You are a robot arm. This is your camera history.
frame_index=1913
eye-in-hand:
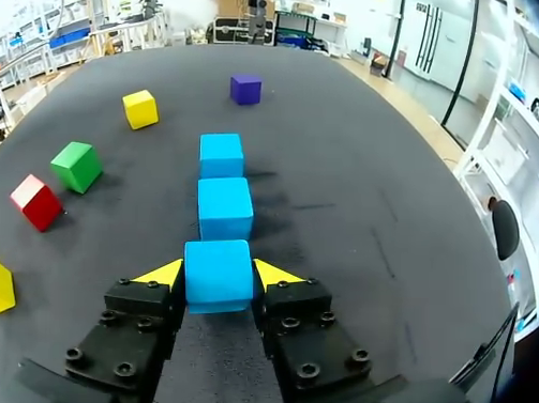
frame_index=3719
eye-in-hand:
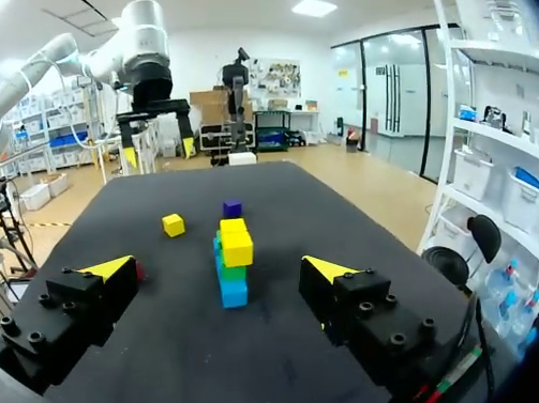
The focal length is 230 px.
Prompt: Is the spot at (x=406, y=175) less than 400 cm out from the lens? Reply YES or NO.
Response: YES

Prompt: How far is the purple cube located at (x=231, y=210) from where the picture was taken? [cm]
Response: Approx. 46.7 cm

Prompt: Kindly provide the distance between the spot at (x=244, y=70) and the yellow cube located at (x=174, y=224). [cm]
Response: Approx. 245.3 cm

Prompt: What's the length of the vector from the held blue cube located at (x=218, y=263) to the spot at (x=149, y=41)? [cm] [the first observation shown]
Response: Approx. 294.1 cm

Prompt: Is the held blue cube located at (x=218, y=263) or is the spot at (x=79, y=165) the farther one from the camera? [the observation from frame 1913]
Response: The spot at (x=79, y=165)

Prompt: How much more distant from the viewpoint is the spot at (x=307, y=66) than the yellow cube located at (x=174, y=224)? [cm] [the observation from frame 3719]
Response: Approx. 391.4 cm

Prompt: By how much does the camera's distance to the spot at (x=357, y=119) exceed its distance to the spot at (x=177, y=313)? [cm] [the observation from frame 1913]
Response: Approx. 20.9 cm

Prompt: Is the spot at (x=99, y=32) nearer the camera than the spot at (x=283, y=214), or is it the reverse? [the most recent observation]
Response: The spot at (x=283, y=214)

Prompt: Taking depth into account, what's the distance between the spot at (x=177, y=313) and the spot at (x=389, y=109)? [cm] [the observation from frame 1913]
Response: Approx. 42.2 cm

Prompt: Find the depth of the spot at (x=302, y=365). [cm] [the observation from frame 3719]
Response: Approx. 19.3 cm

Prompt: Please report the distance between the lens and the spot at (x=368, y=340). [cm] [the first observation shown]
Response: Approx. 11.3 cm

